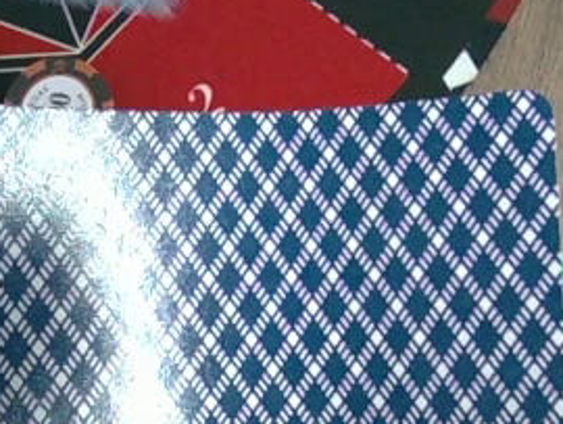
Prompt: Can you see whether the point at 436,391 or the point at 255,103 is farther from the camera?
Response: point at 255,103

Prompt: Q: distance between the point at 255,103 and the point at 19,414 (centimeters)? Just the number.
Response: 22.3

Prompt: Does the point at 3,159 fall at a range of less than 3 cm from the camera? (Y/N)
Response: N

